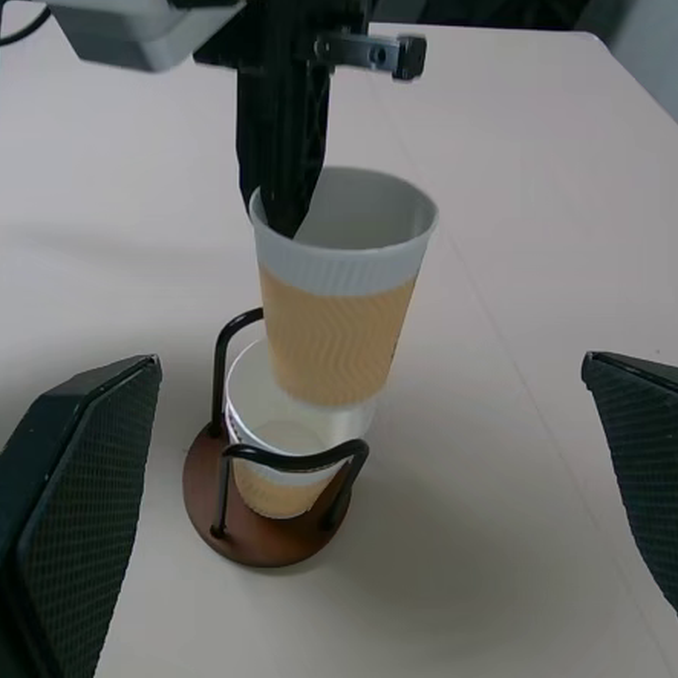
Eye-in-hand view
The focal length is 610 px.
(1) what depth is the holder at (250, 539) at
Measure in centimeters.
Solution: The camera is 34.2 centimeters from the holder at (250, 539).
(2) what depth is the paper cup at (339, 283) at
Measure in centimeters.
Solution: The camera is 21.4 centimeters from the paper cup at (339, 283).
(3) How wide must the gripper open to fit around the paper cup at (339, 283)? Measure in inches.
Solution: Around 2.3 inches across.
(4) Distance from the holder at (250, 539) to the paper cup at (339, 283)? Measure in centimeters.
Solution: Somewhere around 19.4 centimeters.
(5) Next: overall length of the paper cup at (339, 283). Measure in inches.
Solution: Around 4.0 inches long.
